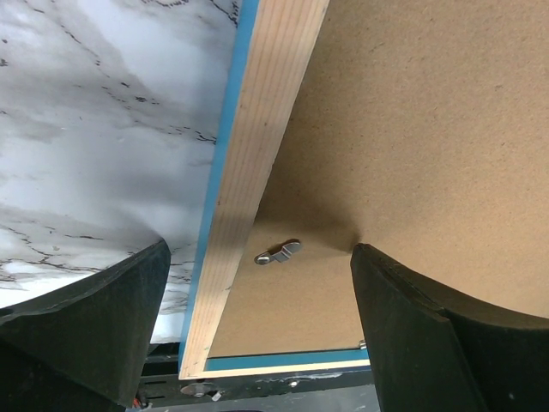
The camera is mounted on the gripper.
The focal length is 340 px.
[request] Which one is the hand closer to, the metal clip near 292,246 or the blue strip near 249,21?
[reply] metal clip
